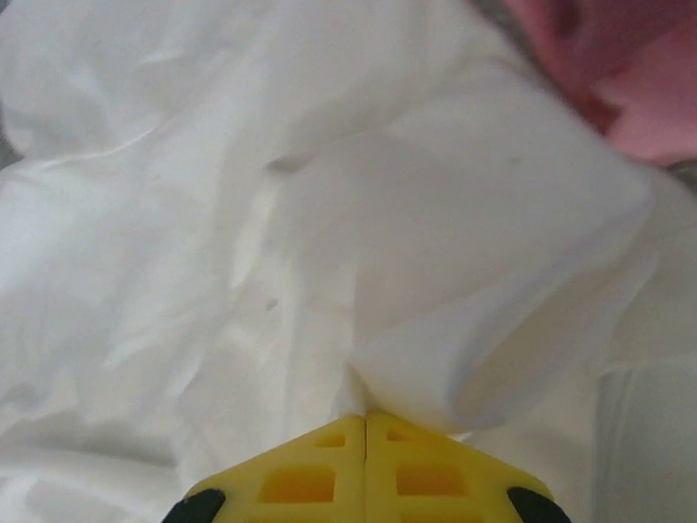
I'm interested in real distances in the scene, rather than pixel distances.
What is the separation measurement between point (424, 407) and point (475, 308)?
0.085 ft

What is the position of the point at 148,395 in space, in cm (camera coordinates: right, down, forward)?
(-9.8, 6.6, 22.7)

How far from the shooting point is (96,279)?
0.24 metres

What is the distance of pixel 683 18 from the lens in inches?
3.19

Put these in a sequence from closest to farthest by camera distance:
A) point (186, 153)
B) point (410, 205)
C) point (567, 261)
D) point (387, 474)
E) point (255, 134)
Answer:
point (387, 474), point (567, 261), point (410, 205), point (255, 134), point (186, 153)

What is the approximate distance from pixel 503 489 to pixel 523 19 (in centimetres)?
10.9

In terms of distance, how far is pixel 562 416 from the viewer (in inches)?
4.58

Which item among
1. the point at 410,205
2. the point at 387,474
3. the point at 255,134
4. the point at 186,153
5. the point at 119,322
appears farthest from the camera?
the point at 119,322

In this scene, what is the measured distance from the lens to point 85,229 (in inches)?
9.64

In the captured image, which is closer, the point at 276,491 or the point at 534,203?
the point at 276,491

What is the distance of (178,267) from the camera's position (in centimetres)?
20.7

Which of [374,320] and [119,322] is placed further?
[119,322]

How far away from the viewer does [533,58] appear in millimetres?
118

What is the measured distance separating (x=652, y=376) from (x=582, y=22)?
0.275 feet

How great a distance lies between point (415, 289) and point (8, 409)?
32.7 centimetres

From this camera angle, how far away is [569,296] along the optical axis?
10.6 centimetres

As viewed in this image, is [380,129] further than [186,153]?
No

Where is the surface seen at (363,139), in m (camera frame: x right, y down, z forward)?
(0.005, -0.037, 0.140)

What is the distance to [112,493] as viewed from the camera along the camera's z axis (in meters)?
0.24

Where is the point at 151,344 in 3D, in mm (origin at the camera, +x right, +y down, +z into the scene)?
(-95, 40, 223)

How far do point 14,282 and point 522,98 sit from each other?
319mm

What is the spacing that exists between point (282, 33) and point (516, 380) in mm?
140

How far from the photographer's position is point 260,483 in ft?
0.22
